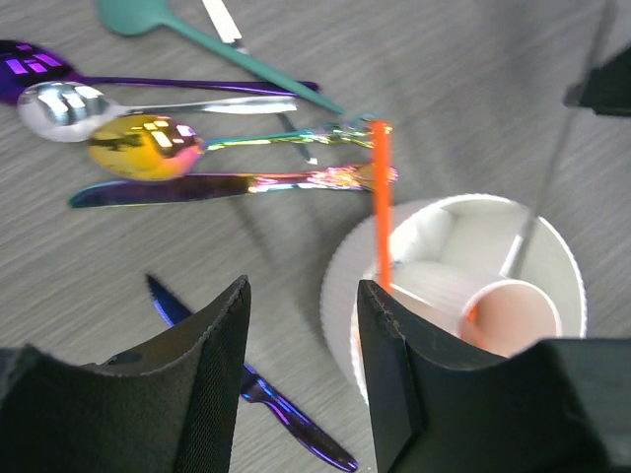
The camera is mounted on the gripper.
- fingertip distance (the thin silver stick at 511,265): 6 in
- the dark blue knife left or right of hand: left
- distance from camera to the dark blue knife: 11 in
